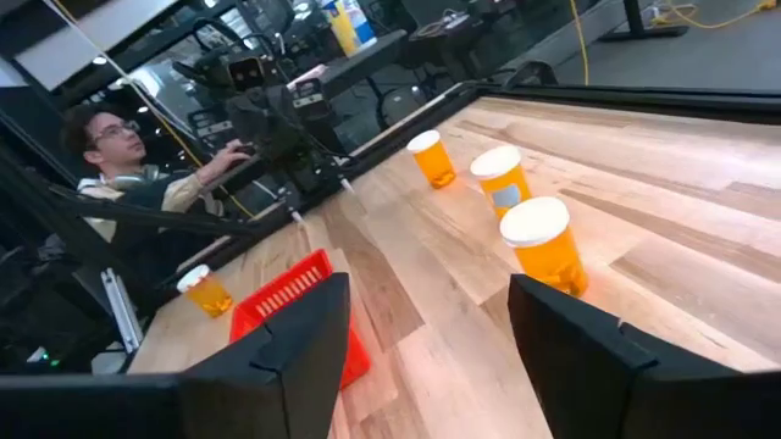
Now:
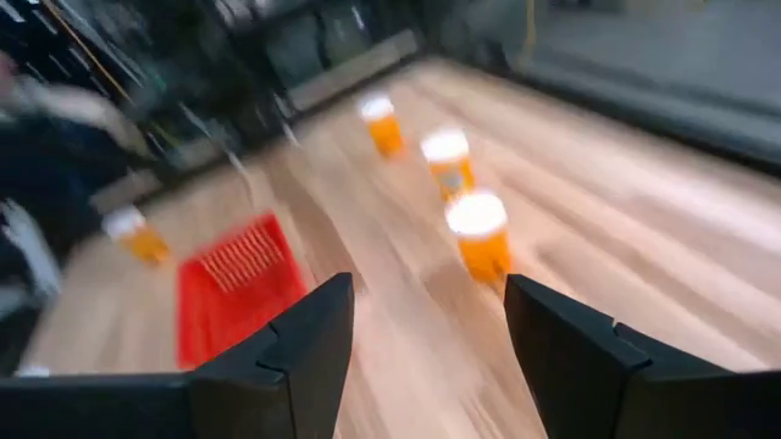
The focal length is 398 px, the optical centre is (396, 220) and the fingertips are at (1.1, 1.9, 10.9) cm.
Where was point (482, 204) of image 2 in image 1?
[537, 206]
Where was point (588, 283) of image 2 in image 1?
[686, 289]
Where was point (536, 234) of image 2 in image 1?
[608, 241]
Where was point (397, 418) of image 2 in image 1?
out of view
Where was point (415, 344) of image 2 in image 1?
[477, 377]
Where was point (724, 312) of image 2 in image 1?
out of view
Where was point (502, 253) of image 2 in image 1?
[572, 266]
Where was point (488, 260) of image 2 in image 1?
[555, 274]
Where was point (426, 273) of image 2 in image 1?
[486, 298]
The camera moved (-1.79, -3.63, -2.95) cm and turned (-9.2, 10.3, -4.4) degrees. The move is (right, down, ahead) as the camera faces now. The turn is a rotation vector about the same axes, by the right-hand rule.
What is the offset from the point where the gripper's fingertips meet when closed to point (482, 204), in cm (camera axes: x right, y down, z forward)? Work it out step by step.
In image 1: (537, 206)
Lens distortion: small
With the camera's turn undone = (537, 206) rotated by (9.2, -10.3, 4.4) degrees = (465, 151)
Shift in y = 151 − 204 = -53 px
Pixels from centre = 151 − 220 = -69 px
Depth = (focal length × move down − pixels from centre × move ahead) ÷ shift = (398 × (-3.63) − (-69) × (-2.95)) ÷ (-53) = (-1444.74 − 203.55) ÷ (-53) = -1648.29 ÷ (-53) = 31.1 cm
Right of the camera = (x − centre x) × depth ÷ focal length = (482 − 396) × 31.1 ÷ 398 = 6.7 cm
Down from the camera = (y − centre y) × depth ÷ focal length = (204 − 220) × 31.1 ÷ 398 = -1.3 cm
Offset = (right, down, depth) − fingertips = (6.7, -1.3, 31.1) − (1.1, 1.9, 10.9) = (5.6, -3.2, 20.2) cm
Between the fingers? no
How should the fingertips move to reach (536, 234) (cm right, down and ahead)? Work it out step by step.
In image 1: (608, 241)
Lens distortion: small
With the camera's turn undone = (608, 241) rotated by (9.2, -10.3, 4.4) degrees = (524, 190)
Shift in y = 190 − 234 = -44 px
Pixels from centre = 190 − 220 = -30 px
Depth = (focal length × move down − pixels from centre × move ahead) ÷ shift = (398 × (-3.63) − (-30) × (-2.95)) ÷ (-44) = (-1444.74 − 88.5) ÷ (-44) = -1533.24 ÷ (-44) = 34.8 cm
Right of the camera = (x − centre x) × depth ÷ focal length = (536 − 396) × 34.8 ÷ 398 = 12.2 cm
Down from the camera = (y − centre y) × depth ÷ focal length = (234 − 220) × 34.8 ÷ 398 = 1.2 cm
Offset = (right, down, depth) − fingertips = (12.2, 1.2, 34.8) − (1.1, 1.9, 10.9) = (11.1, -0.7, 23.9) cm
Between the fingers? no
